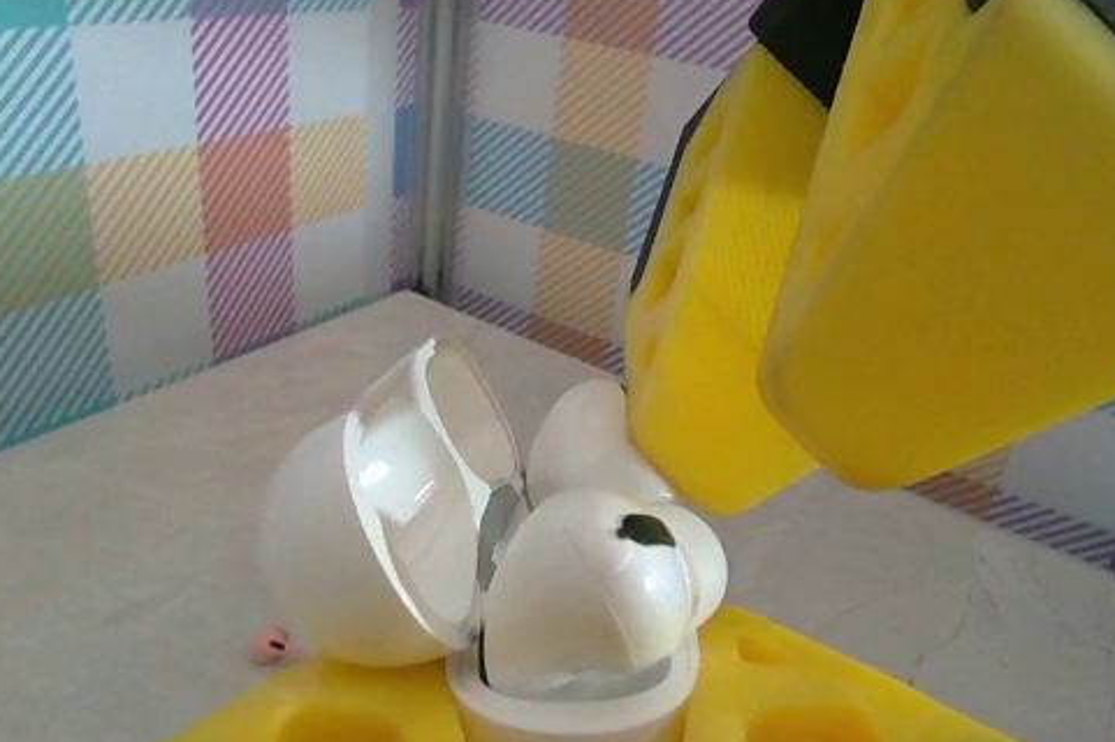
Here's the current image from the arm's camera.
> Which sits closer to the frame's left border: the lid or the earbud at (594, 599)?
the lid
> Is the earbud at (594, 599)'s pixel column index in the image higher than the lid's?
yes
